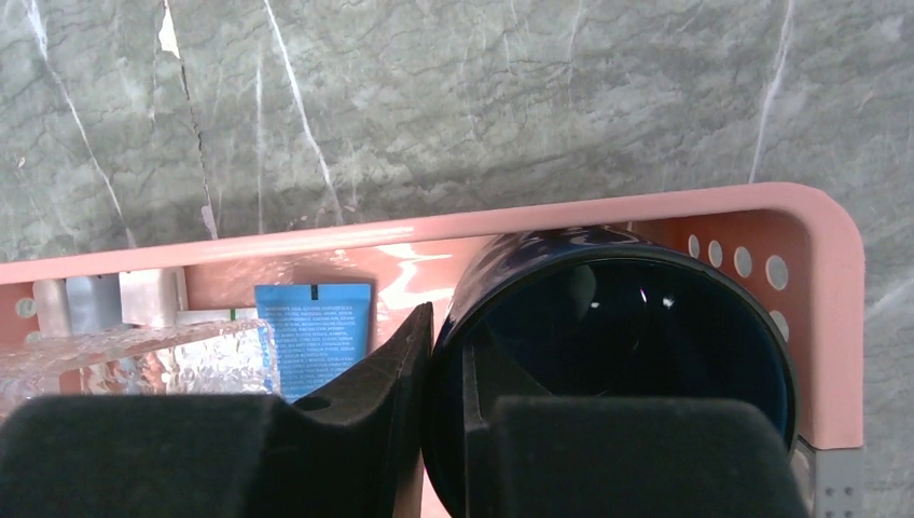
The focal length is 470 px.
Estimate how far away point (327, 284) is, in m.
0.192
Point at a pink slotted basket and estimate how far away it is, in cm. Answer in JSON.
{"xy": [778, 220], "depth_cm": 11.3}
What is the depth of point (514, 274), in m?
0.103
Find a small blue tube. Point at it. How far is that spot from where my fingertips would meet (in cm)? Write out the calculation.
Where the fingertips would meet: pixel (447, 315), depth ≈ 14.9 cm
Small blue tube: pixel (315, 313), depth ≈ 19.1 cm
Forward = object depth - fingertip depth = 19.1 - 14.9 = 4.2 cm
Right of the fingertips ≈ -5.6 cm
Down from the fingertips ≈ 0.4 cm
Distance = √(forward² + right² + down²) = √(4.2² + (-5.6)² + 0.4²) = 7.0 cm
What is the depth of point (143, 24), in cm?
19.3
